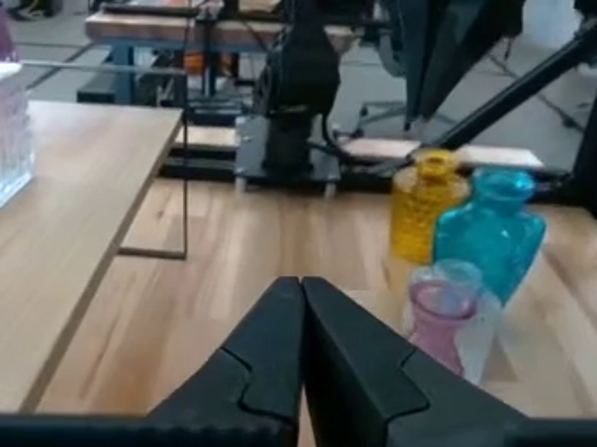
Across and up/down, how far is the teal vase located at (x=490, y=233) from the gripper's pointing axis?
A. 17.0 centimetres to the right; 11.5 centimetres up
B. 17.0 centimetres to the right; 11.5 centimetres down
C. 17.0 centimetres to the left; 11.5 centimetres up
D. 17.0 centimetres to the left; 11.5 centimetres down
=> B.
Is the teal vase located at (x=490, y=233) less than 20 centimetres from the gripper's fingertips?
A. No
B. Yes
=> A.
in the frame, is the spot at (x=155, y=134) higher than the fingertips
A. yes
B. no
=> A.
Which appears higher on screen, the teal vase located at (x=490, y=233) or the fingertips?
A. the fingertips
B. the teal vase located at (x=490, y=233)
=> B.
